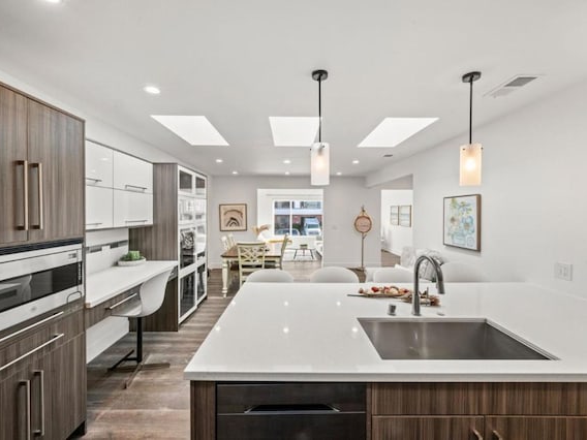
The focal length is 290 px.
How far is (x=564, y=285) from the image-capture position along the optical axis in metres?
2.33

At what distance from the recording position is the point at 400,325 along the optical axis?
1650mm

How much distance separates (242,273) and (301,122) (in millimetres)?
2919

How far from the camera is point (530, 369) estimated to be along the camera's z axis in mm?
1068

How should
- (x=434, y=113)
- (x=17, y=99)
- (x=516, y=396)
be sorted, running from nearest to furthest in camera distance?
1. (x=516, y=396)
2. (x=17, y=99)
3. (x=434, y=113)

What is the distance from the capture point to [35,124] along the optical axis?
5.18 ft

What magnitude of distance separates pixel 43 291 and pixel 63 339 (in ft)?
1.14

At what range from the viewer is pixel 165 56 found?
181cm

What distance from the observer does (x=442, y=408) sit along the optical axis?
107 centimetres

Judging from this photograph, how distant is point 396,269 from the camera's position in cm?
291

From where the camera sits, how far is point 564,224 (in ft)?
7.63

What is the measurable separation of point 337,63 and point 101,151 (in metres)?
2.22

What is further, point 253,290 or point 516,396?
point 253,290

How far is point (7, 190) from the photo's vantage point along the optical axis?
142 cm

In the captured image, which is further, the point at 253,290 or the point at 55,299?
the point at 253,290

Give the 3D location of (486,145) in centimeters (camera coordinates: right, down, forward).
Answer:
(212, -83, 323)

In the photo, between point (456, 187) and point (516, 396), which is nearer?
point (516, 396)

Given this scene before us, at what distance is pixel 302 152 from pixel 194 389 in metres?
3.95

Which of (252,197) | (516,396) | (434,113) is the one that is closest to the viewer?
(516,396)

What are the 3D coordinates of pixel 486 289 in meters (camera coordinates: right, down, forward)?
(1.50, 0.54, 2.29)

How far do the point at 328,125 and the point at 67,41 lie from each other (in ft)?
7.44

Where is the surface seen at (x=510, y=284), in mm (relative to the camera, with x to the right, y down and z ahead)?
(1852, 551, 2516)

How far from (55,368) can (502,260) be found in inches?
148
